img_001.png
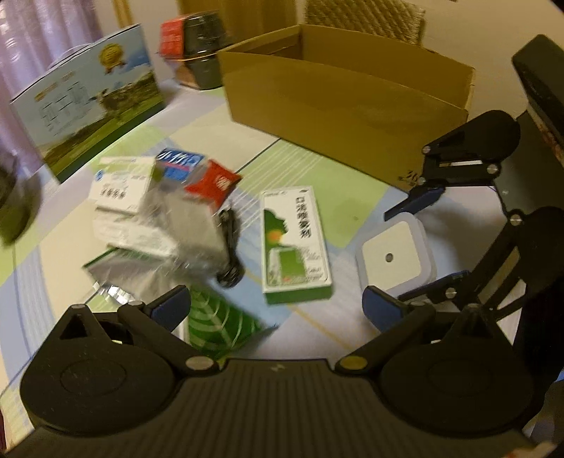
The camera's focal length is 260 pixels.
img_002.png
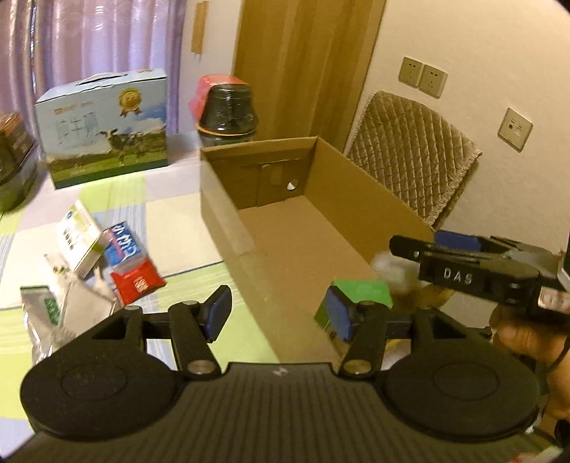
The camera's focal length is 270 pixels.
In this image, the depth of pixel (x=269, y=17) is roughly 53.5 centimeters.
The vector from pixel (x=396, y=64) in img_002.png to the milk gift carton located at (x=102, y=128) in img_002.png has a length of 84.7 centimeters.
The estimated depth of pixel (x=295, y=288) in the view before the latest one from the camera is 19.7 centimeters.
